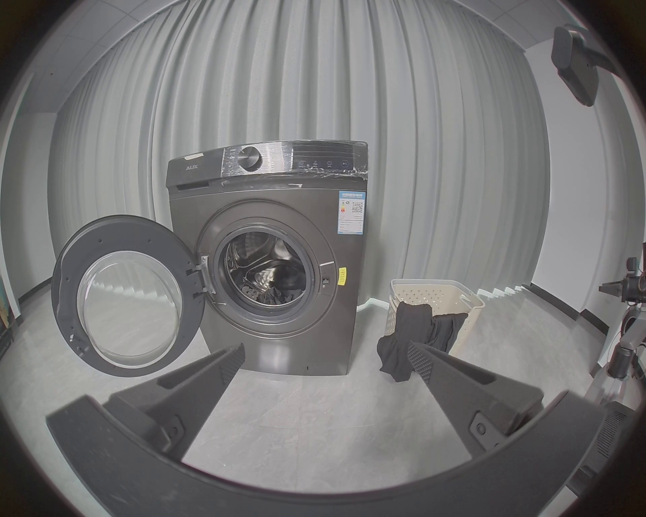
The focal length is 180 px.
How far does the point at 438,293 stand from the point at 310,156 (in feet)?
2.81

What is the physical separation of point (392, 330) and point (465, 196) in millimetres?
1077

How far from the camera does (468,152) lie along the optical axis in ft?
2.87

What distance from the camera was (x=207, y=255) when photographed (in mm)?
502

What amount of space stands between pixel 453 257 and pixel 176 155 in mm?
2042

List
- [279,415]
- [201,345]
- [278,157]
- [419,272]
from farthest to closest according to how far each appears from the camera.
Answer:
[419,272]
[201,345]
[279,415]
[278,157]

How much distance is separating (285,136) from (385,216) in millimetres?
775

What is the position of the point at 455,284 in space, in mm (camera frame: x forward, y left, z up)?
(752, -677, -135)

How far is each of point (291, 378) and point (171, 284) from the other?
0.59m

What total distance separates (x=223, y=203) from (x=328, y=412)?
31.15 inches

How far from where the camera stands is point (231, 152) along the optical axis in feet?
1.30

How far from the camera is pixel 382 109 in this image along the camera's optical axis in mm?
802

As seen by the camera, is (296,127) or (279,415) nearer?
(279,415)

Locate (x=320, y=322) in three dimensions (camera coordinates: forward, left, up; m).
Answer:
(0.561, 0.006, -0.214)

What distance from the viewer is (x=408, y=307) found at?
558 mm

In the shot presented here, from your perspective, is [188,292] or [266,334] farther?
[266,334]

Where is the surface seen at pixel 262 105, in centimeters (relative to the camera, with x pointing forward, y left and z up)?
(74.6, 33.1, 84.6)

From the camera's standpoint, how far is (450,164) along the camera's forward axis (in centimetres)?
90.2

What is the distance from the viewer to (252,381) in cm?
62.4

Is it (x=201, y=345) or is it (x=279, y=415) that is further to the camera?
(x=201, y=345)

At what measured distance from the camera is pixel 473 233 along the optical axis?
40.11 inches

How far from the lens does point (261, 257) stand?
82.7cm

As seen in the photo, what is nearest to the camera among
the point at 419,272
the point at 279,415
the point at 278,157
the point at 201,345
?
the point at 278,157
